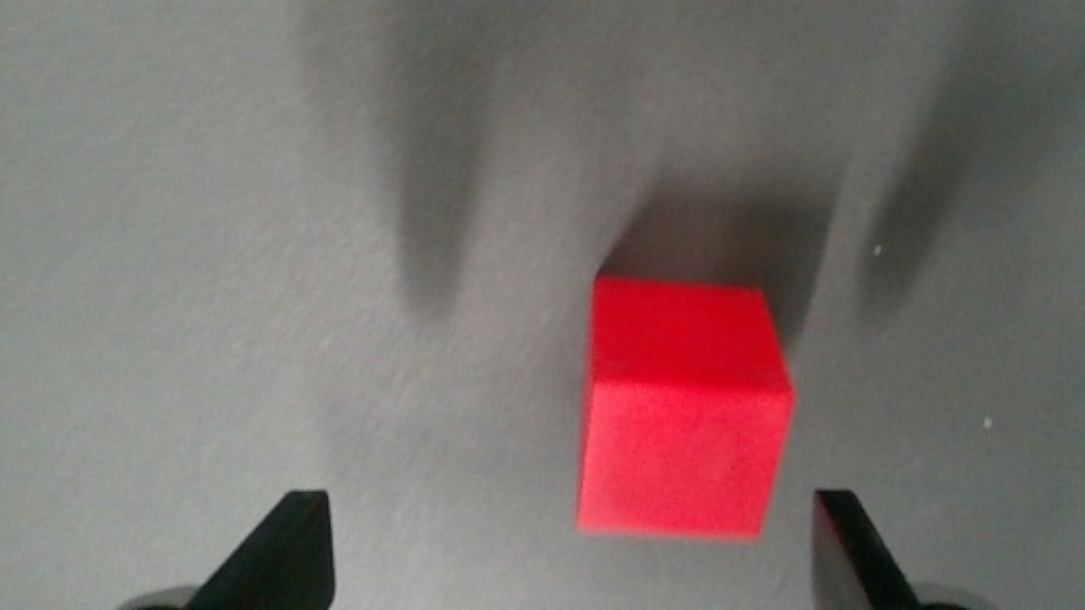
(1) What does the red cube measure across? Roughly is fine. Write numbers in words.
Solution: Four centimetres
